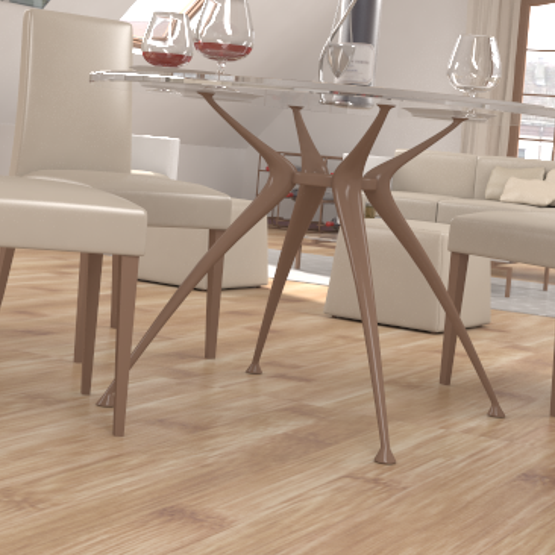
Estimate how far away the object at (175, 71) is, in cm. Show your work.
Edge pixels: (130, 71), (235, 74)
Real span ≈ 24.5 cm
Span in pixels = sqrt((235 - 130)^2 + (74 - 71)^2) = 105 px
Focal length ≈ 1340 px
Distance = focal length * real span / span in pixels = 1340 * 24.5 / 105 = 312.7 cm
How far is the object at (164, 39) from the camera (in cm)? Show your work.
Edge pixels: (166, 11), (166, 67)
Real span ≈ 14.5 cm
Span in pixels = 67 - 11 = 56 px
Distance = focal length * real span / span in pixels = 1340 * 14.5 / 56 = 347.0 cm
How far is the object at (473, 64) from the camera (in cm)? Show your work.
Edge pixels: (474, 33), (474, 95)
Real span ≈ 15.4 cm
Span in pixels = 95 - 33 = 62 px
Distance = focal length * real span / span in pixels = 1340 * 15.4 / 62 = 332.8 cm
